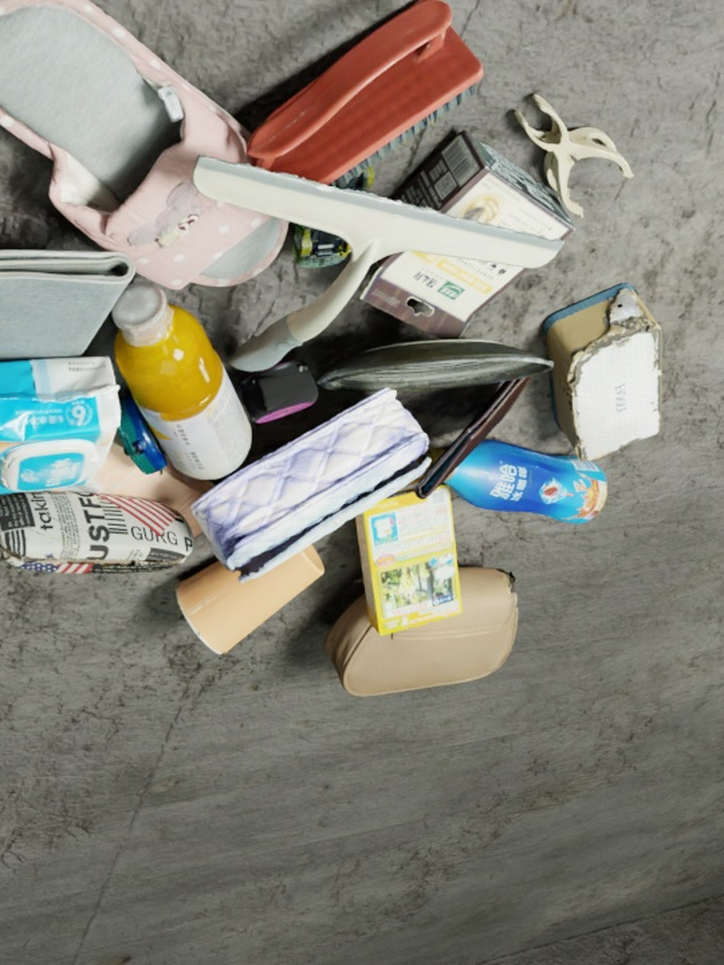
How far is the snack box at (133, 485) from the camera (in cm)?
100.4
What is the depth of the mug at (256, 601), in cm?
113.2
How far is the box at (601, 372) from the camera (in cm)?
107.7
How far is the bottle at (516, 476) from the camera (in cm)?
114.2
